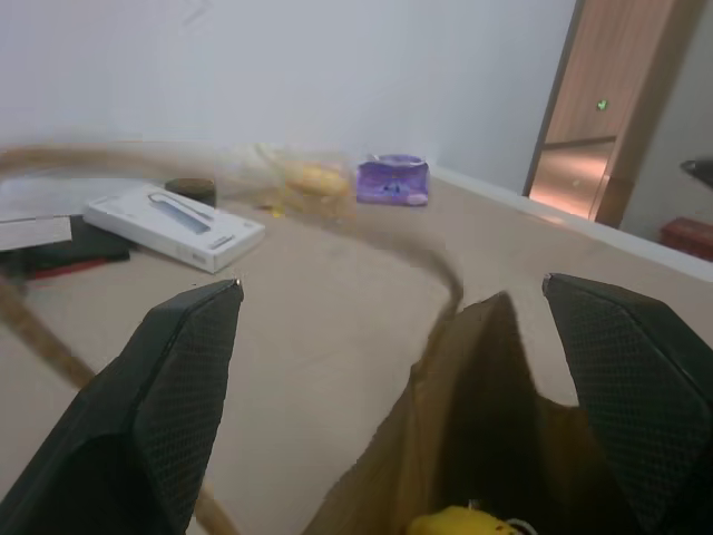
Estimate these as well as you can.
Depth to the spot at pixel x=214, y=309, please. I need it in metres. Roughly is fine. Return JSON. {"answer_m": 0.08}
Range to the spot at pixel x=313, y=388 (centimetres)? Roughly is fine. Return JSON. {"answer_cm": 33}
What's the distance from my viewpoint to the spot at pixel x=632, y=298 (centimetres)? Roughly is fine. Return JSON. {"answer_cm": 8}
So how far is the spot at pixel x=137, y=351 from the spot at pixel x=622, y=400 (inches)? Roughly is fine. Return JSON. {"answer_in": 3}
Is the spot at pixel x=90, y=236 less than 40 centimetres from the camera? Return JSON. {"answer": false}
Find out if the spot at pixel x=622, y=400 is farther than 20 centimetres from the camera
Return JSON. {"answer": false}
